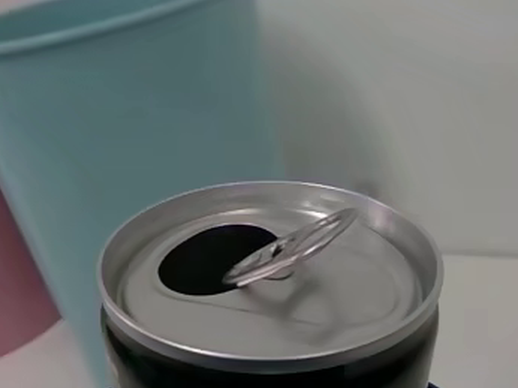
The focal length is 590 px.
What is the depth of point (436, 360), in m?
0.339
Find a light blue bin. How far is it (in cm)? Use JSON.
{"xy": [77, 120], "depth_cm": 24.4}
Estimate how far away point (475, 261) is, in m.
0.413
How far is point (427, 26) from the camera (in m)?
0.359
